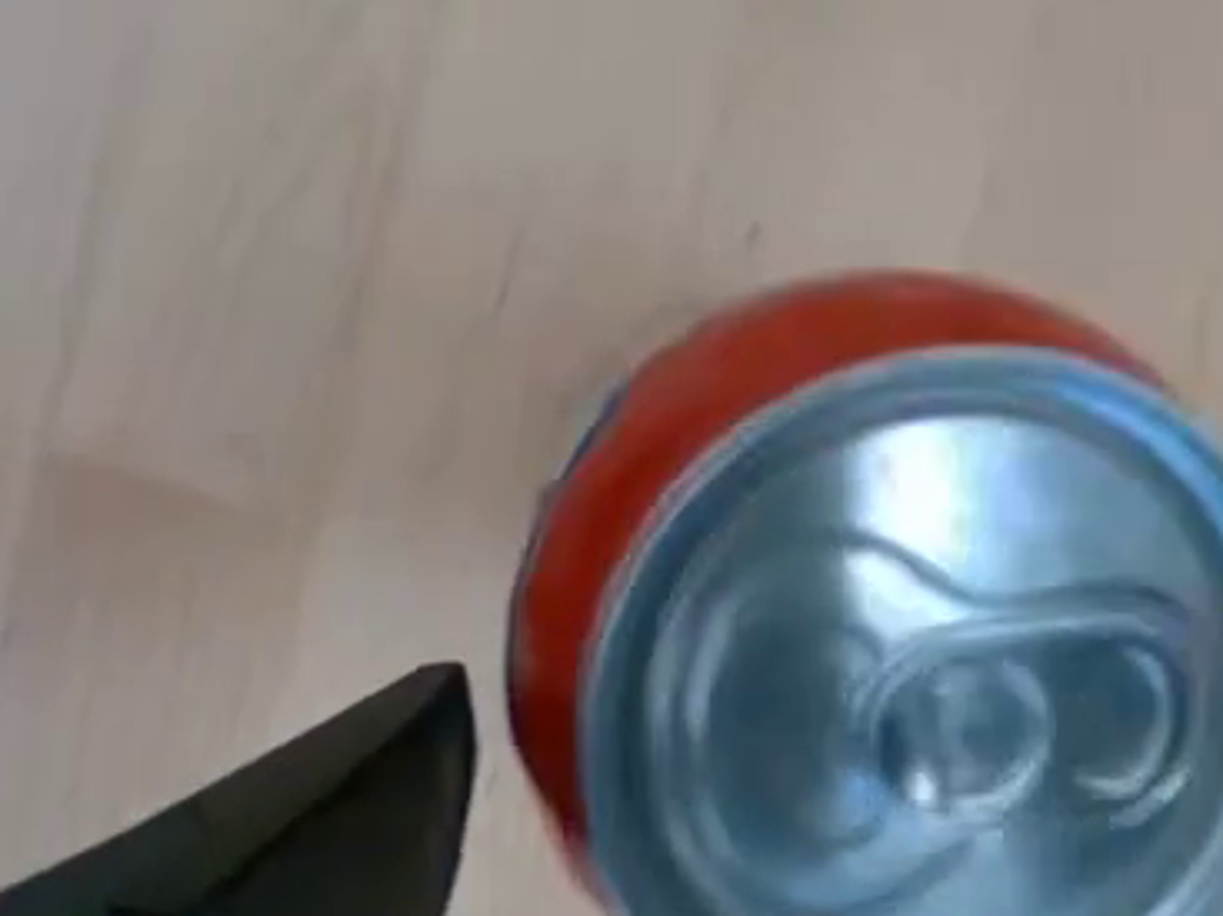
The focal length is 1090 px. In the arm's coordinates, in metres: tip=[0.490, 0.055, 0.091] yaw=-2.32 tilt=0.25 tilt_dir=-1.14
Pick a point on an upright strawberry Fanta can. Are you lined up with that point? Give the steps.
Upright strawberry Fanta can: pixel (911, 667)
Going straight down, the gripper lands at: (843, 733)
Gap right in the picture: about -0.001 m
Gap up in the picture: about 0.014 m
Picture right, in the arm's axes = (cos(yaw), sin(yaw)) = (cos(-2.32), sin(-2.32)) = (-0.681, -0.732)
Picture up, in the arm's axes = (-sin(yaw), cos(yaw)) = (0.732, -0.681)
Move = gap right * picture right + gap up * picture up = -0.001 * (-0.681, -0.732) + 0.014 * (0.732, -0.681) = (0.011, -0.009) m
New position = tip + move = (0.490, 0.055) + (0.011, -0.009) = (0.501, 0.046) m
Distance to move = sqrt(0.011^2 + (-0.009)^2) = 0.014 m
Lined up (within 0.02 m)? 0.014 < 0.02, so yes
